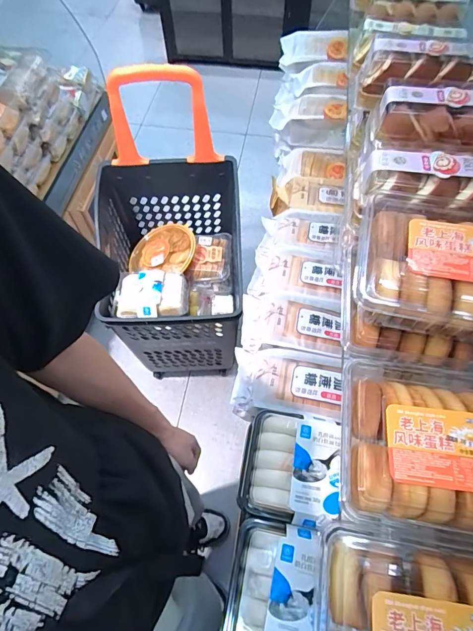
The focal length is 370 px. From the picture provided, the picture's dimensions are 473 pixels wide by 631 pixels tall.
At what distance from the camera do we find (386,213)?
396 mm

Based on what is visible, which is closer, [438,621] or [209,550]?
[438,621]

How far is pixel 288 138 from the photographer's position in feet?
3.036

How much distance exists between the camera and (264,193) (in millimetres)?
1692

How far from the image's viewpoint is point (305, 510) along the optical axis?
20.52 inches

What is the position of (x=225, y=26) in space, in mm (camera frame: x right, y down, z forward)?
(-59, -1533, 1983)

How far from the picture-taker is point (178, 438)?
0.557m

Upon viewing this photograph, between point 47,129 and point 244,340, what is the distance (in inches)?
34.69

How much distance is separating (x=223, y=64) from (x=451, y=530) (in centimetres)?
243.3

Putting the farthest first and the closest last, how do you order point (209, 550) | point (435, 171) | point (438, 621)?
point (209, 550), point (435, 171), point (438, 621)

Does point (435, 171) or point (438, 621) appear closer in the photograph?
point (438, 621)

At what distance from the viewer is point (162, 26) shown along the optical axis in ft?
6.992

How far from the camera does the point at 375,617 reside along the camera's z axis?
28.4cm

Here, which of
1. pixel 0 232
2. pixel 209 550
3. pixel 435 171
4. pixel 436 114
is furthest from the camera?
pixel 209 550

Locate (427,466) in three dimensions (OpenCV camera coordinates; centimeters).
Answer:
(16.9, 13.4, 33.1)

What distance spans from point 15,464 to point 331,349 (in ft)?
1.712

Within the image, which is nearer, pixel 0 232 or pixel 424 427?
pixel 0 232

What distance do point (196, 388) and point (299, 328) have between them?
29.75 inches

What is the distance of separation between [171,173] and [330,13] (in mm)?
1064

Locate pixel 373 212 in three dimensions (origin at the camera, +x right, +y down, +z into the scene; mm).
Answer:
(155, -117, 423)

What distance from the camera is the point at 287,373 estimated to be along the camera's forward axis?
648 millimetres

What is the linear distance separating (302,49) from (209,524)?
1366 mm

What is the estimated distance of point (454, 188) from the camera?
0.405 meters
